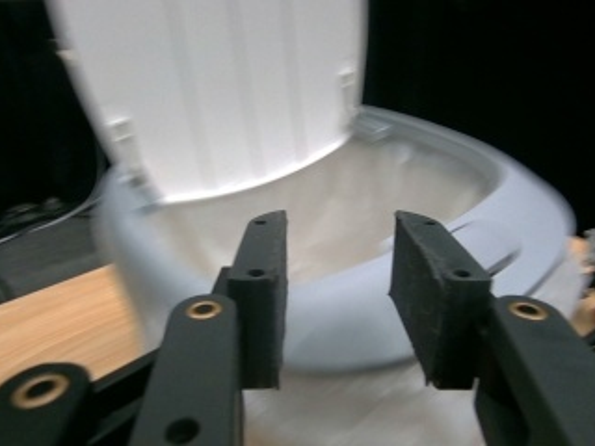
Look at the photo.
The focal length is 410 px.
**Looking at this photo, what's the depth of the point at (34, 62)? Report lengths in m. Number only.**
1.66

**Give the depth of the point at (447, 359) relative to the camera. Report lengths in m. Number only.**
0.08

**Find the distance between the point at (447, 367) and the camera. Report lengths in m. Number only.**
0.08

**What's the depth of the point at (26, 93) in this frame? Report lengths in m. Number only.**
1.70

